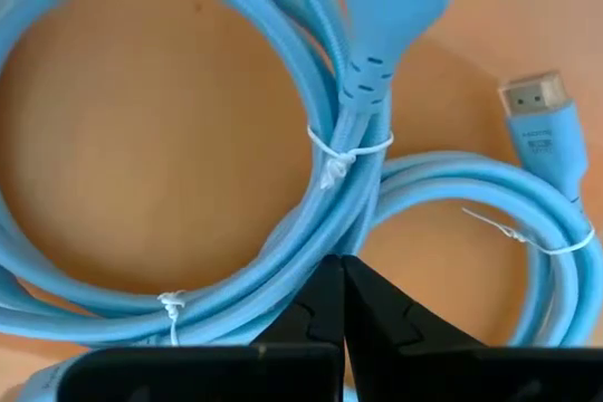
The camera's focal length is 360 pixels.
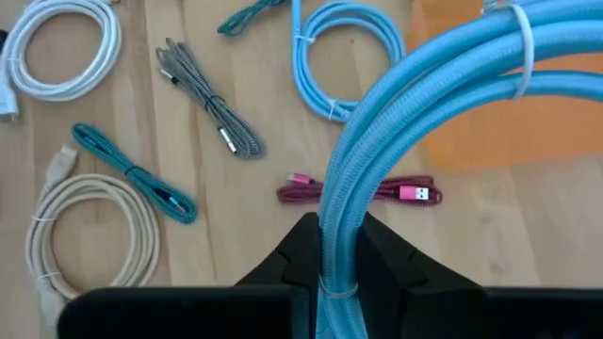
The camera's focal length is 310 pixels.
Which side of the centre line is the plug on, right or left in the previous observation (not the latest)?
Right
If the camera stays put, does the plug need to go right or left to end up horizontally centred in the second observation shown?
Right
